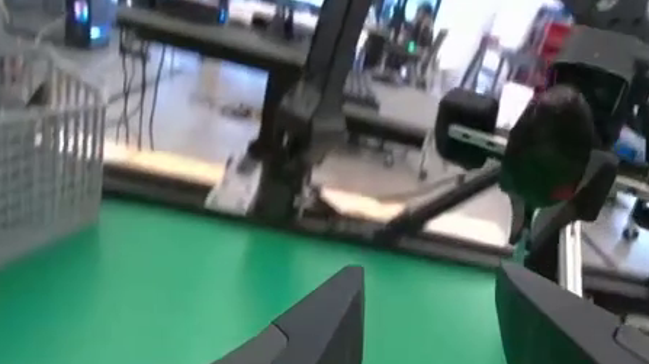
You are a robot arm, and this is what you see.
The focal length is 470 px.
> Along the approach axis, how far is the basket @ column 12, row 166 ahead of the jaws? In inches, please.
About 10.5 inches.
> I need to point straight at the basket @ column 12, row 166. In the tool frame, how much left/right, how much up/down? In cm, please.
Go 31.5 centimeters to the left and 4.1 centimeters down.
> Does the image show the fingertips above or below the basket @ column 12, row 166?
In the image, the fingertips are below the basket @ column 12, row 166.
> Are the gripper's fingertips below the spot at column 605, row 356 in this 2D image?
No.
